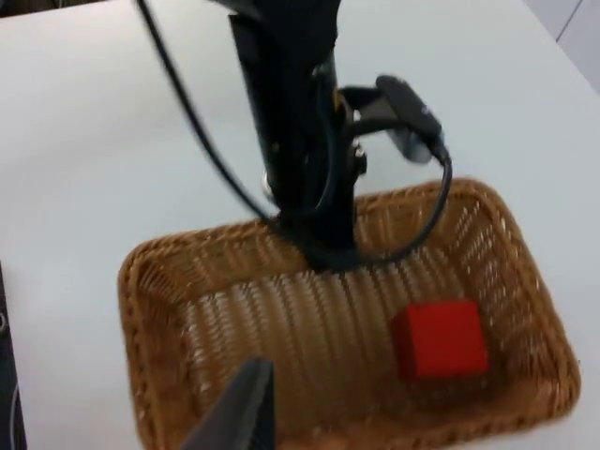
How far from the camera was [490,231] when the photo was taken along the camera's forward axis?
0.515 meters

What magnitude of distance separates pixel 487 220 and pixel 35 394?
412mm

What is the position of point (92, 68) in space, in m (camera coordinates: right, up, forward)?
(-0.229, 0.191, 0.639)

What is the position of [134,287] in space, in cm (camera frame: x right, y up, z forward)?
(-12.3, -3.5, 42.9)

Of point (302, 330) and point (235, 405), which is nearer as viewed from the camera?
point (235, 405)

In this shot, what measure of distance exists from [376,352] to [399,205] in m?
0.132

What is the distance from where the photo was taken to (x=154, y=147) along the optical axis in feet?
1.951

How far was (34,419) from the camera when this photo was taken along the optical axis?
17.99 inches

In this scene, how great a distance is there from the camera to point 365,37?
0.705 m

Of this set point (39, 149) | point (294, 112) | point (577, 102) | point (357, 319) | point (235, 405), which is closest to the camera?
point (235, 405)

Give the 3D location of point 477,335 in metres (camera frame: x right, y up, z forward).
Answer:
(0.142, -0.075, 0.456)

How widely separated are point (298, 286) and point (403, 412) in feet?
0.461

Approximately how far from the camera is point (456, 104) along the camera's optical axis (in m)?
0.667

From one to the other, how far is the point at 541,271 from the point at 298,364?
26.5cm

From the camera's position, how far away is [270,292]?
0.516 metres

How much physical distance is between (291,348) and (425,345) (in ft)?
0.375

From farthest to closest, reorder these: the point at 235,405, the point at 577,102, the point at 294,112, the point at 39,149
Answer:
the point at 577,102 > the point at 39,149 > the point at 294,112 > the point at 235,405

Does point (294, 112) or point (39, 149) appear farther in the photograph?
point (39, 149)

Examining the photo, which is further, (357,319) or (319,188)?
(357,319)

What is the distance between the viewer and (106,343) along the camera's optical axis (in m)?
0.491

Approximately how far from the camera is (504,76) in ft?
2.287

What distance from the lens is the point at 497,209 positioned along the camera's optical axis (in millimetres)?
514

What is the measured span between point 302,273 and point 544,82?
15.98 inches
